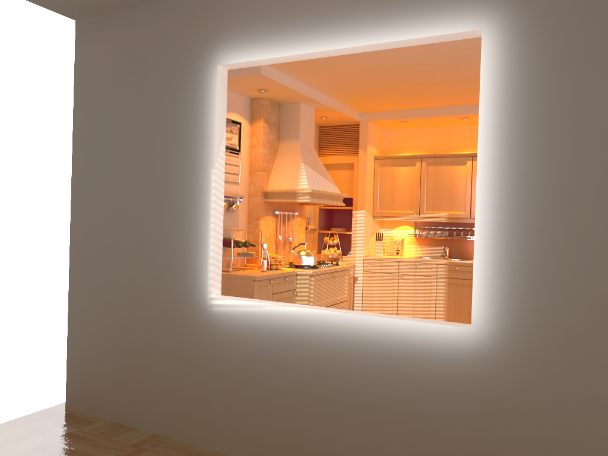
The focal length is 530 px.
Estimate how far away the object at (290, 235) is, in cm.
585.2
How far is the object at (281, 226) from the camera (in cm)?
567.2
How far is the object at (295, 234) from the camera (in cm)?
593.6
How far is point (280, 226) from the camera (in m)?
5.602
